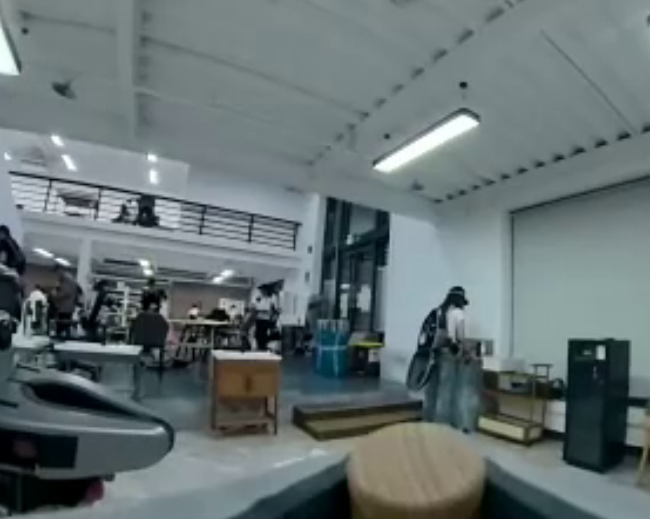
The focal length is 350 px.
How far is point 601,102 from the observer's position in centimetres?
213.0

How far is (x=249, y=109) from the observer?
10.215ft

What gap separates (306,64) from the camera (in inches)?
97.06

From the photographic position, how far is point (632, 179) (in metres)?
2.505

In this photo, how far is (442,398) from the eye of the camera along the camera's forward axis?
337.4 cm

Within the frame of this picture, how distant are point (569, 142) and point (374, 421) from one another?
11.860 ft

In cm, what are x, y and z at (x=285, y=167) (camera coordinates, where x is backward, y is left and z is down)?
(-409.6, 47.8, -105.4)

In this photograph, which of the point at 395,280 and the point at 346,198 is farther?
the point at 395,280

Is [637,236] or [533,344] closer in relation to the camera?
[637,236]

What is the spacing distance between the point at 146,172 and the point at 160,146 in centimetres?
366.0

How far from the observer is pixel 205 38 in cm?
227.6

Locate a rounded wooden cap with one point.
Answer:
(416, 489)

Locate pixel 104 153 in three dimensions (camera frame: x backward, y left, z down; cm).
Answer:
(-685.1, 454.8, -212.4)

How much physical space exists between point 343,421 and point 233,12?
370.5 cm

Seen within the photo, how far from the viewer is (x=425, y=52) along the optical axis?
2.160 metres

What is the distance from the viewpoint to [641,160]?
2.338 metres

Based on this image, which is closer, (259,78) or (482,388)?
(259,78)

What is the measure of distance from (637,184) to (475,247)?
2.110 m
